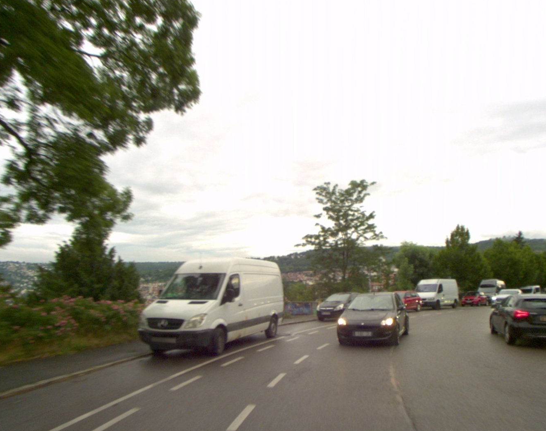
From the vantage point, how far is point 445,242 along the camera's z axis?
128ft

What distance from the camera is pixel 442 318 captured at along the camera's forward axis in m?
20.2

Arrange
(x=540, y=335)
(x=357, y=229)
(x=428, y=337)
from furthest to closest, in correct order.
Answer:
(x=357, y=229) > (x=428, y=337) > (x=540, y=335)

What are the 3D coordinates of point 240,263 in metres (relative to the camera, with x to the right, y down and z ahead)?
(-0.91, 1.39, 10.77)

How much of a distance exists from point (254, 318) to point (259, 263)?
1977mm

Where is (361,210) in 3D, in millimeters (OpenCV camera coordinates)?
(7685, -256, 32569)

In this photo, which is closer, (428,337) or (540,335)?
(540,335)

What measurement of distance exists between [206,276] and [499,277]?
50958 millimetres

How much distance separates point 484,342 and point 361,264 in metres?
21.9

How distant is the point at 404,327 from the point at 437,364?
11.3 ft

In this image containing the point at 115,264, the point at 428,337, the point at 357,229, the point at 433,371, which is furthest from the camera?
the point at 357,229

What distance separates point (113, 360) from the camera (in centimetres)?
899

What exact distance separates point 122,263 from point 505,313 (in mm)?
18707

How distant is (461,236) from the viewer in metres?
38.3

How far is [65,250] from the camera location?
1976 cm

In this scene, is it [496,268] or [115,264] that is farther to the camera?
[496,268]

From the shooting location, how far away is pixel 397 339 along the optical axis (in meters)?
10.1

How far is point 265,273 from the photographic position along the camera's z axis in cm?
1207

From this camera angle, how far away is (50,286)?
18.7 metres

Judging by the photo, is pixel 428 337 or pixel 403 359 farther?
pixel 428 337

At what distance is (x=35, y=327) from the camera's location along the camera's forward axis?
8984 millimetres

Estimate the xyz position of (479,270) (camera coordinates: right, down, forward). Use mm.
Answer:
(21024, 5558, 36796)

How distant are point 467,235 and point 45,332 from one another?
38.9 metres
